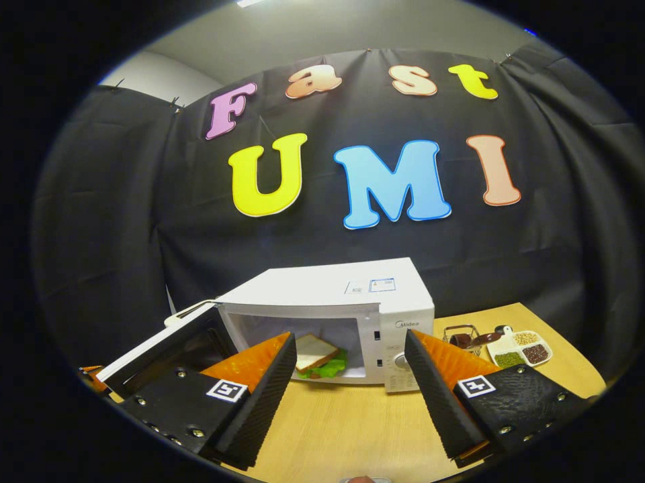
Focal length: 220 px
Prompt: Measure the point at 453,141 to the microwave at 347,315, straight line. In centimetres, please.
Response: About 70.4 cm, straight-line.

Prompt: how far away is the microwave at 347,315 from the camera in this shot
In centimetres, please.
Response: Its depth is about 30.6 cm.

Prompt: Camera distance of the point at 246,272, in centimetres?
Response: It's 77.1 cm away.

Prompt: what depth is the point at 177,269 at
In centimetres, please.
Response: Somewhere near 83.3 cm.

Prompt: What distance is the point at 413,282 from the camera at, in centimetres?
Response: 35.8 cm, roughly.

